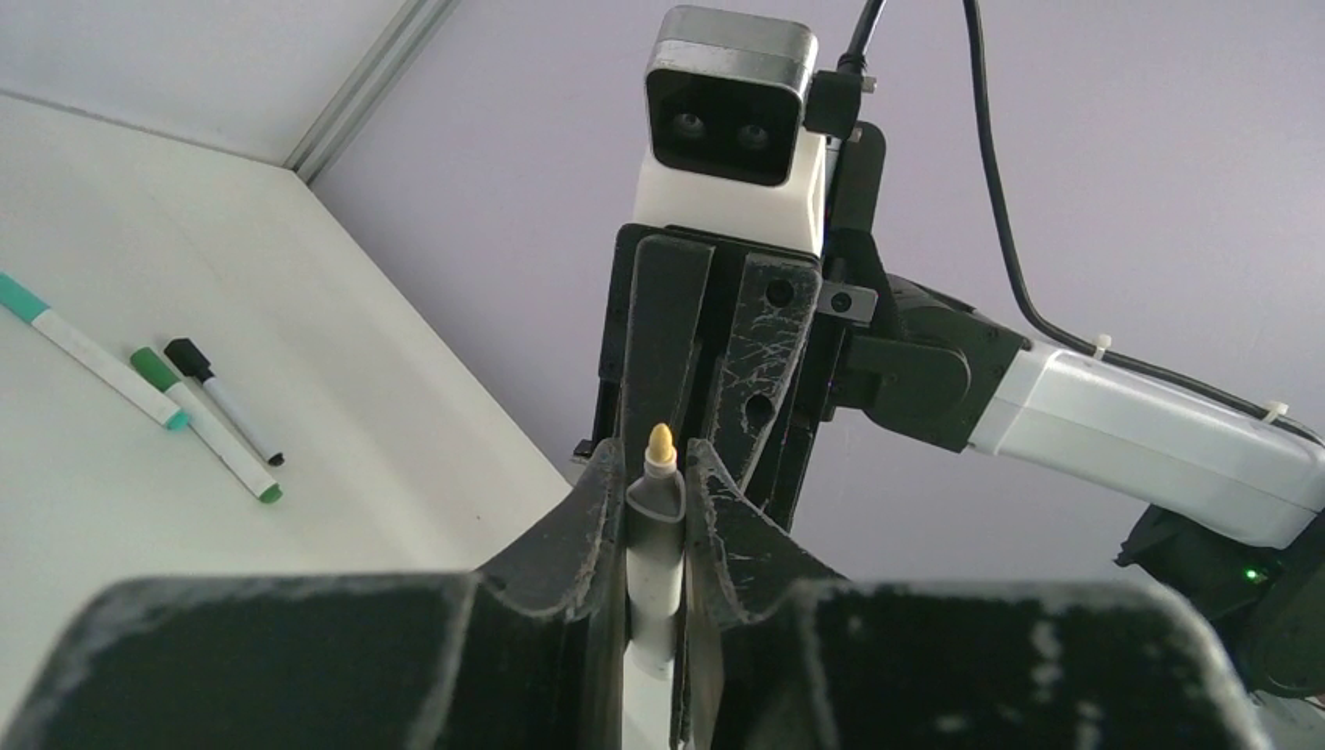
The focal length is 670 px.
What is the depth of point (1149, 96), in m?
0.61
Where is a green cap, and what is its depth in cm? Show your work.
Location: (144, 360)
Endpoints: (135, 351), (171, 386)
Size in the image = sqrt((171 - 135)^2 + (386 - 351)^2) = 50 px
True size: about 3.0 cm
Distance from the camera = focal length * true size / size in the image = 670 * 3.0 / 50 = 40.2 cm
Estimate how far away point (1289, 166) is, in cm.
59.4
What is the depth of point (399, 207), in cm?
78.3
